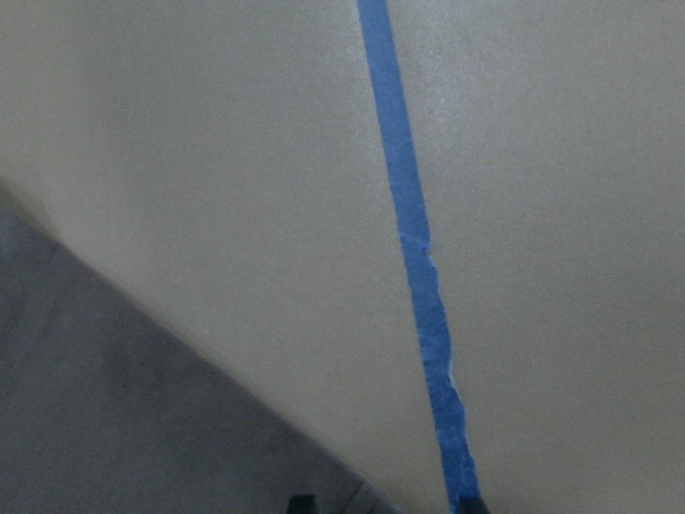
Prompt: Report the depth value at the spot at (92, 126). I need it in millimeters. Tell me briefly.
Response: The camera is separated from the spot at (92, 126) by 186 mm.

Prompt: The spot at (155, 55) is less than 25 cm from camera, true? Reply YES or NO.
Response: YES.

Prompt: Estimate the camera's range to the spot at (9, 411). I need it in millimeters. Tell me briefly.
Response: The spot at (9, 411) lies at roughly 176 mm from the camera.

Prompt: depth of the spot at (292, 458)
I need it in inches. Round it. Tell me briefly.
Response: The range from the camera to the spot at (292, 458) is 6 in.

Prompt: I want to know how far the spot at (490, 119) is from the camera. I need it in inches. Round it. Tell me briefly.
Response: The spot at (490, 119) lies at roughly 7 in from the camera.

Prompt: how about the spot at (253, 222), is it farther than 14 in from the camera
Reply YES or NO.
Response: NO.

